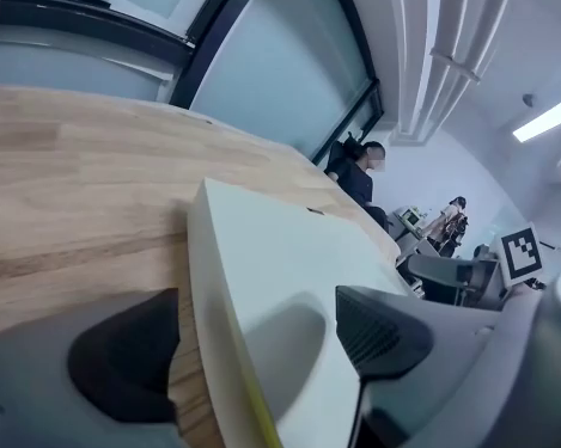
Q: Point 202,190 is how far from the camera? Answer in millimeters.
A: Roughly 151 millimeters.
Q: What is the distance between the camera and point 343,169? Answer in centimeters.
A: Roughly 141.4 centimeters.
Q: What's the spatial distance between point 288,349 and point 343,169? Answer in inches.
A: Roughly 59.9 inches.
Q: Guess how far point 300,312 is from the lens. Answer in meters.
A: Roughly 0.098 meters.
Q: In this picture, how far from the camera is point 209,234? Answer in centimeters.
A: Roughly 12.6 centimeters.
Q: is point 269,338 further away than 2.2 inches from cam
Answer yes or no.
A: Yes.
